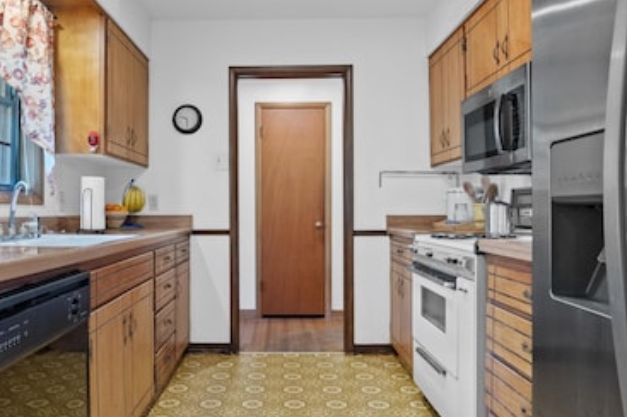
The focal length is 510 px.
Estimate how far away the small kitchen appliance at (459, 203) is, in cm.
343.6
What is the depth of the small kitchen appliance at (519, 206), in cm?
275.4
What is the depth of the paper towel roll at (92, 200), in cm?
307.8
